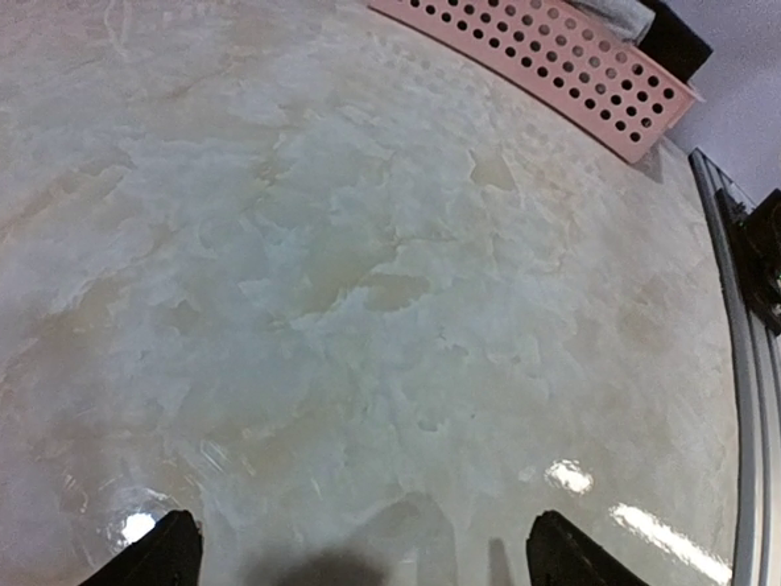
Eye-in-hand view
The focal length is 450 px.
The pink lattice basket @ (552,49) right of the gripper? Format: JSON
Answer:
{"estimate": true}
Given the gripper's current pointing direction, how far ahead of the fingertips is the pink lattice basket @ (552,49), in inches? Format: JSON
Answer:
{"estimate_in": 10.7}
